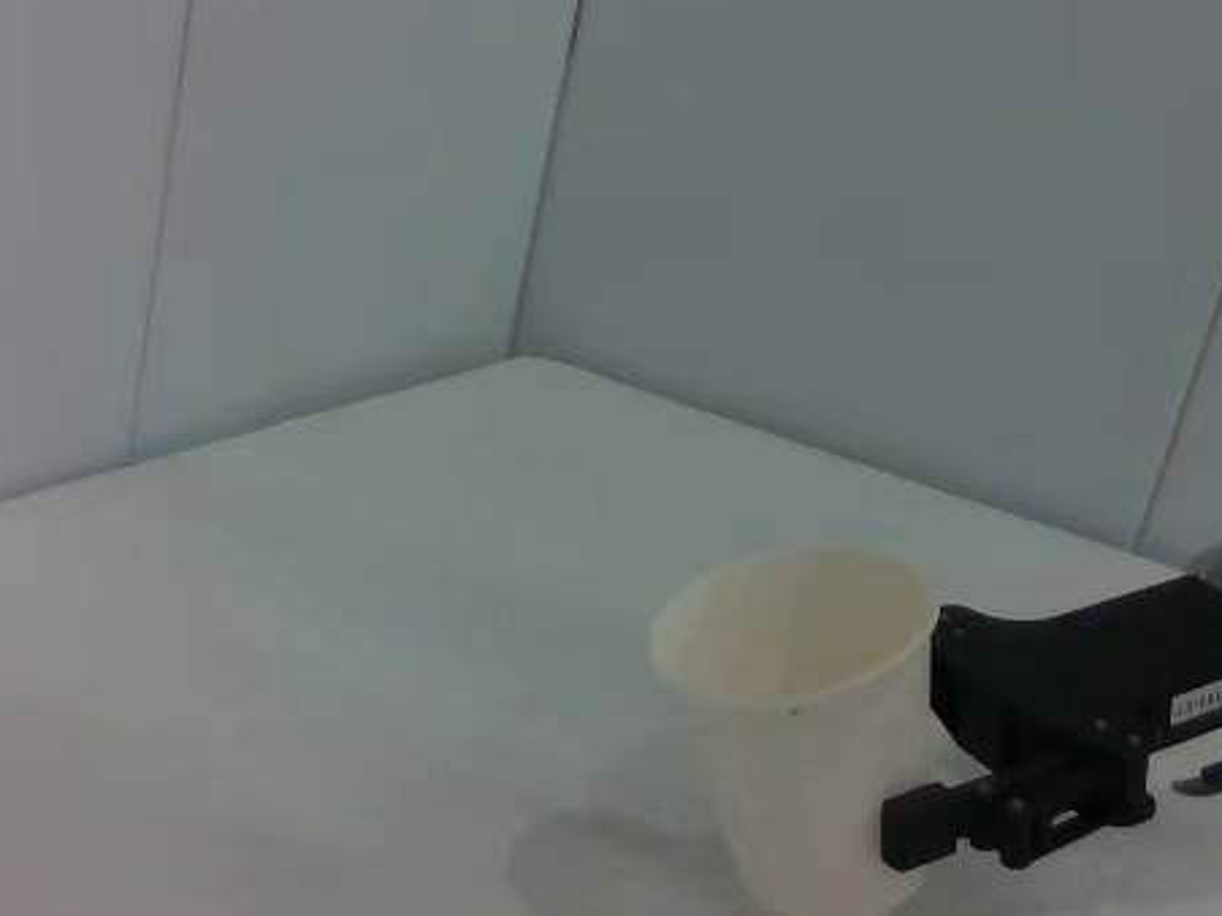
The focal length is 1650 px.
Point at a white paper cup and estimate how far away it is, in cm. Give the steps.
Position in the image: (795, 651)
Edges: (700, 738), (933, 738)
Span in the image = 933 − 700 = 233 px
Real span ≈ 6.1 cm
Depth = focal length × real span ÷ span in the image = 1650 × 6.1 ÷ 233 = 43.2 cm
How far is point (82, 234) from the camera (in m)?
0.62
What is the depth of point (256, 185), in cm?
71.2
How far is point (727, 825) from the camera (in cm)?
45.2
